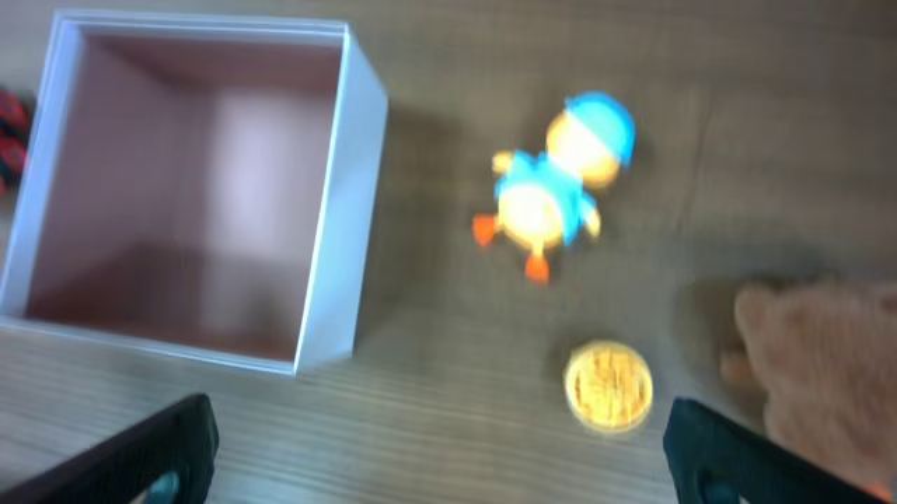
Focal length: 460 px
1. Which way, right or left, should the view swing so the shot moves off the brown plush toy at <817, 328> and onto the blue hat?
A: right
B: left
B: left
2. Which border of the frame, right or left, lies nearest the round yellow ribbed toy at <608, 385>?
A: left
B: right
B: right
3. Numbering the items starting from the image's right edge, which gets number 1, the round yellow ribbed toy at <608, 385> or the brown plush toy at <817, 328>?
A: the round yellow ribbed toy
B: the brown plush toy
B: the brown plush toy
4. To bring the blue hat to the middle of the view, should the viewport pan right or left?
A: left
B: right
B: right
